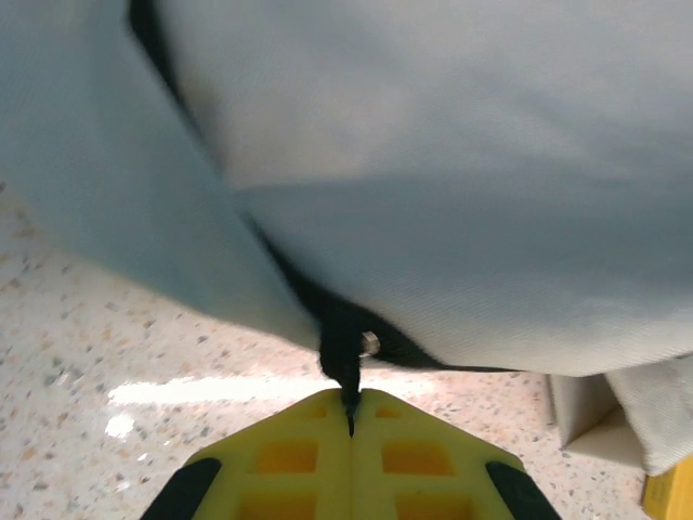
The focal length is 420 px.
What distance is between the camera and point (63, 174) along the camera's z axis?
0.117 m

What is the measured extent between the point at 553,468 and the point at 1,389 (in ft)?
0.777

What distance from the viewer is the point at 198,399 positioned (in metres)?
0.149

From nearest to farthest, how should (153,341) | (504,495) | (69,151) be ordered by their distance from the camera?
1. (504,495)
2. (69,151)
3. (153,341)

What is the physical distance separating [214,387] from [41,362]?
0.177 feet

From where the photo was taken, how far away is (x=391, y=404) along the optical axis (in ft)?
0.269

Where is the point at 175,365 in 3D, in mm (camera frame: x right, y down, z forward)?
(-59, 36, 144)

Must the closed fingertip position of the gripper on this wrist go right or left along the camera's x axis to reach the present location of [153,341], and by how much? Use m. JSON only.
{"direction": "left", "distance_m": 0.066}

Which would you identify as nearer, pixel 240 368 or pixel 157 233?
pixel 157 233

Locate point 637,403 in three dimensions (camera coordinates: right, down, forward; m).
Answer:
(0.108, 0.053, 0.154)

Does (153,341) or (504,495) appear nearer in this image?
(504,495)

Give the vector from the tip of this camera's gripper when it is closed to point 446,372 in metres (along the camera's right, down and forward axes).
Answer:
(0.042, 0.014, 0.088)

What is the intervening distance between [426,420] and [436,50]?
0.103 m

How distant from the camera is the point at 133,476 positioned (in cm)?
14.6

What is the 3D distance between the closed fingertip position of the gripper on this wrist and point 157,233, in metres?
0.078

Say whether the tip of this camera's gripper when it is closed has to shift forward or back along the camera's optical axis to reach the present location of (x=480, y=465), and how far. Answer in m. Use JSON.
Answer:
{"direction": "back", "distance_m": 0.031}

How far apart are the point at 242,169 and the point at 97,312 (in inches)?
2.61

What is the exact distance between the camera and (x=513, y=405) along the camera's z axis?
0.196m

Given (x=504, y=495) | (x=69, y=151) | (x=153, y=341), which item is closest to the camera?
(x=504, y=495)

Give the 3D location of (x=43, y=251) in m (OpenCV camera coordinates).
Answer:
(-0.091, -0.002, 0.126)

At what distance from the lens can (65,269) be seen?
128 millimetres

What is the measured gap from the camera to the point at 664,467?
156 mm

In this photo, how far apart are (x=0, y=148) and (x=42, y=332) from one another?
55 mm

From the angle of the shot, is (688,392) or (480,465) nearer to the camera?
(480,465)

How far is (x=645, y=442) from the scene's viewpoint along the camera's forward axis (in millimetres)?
154

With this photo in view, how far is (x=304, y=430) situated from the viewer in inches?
2.85
